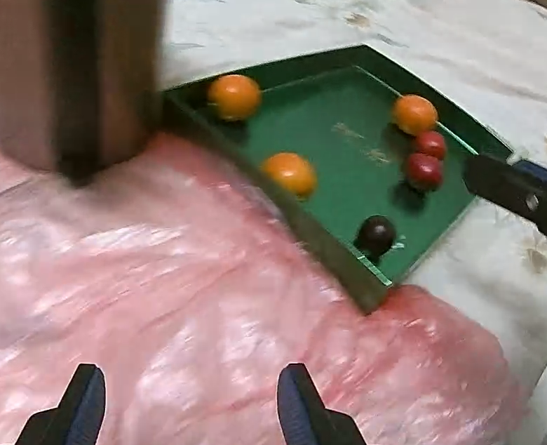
Checking: how far is the pink plastic sheet at 116,352 from my camera right now in millimetres? If something is missing from the image, reply absent.
=> roughly 186 mm
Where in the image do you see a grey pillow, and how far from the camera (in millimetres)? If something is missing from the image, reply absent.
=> absent
Work out how far pixel 440,371 is from the camera's viewpoint. (in millimetres)
=> roughly 216 mm
From this vantage point, how far off is pixel 205,50 in millimetres?
=> roughly 423 mm
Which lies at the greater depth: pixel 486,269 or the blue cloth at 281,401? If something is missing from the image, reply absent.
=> absent
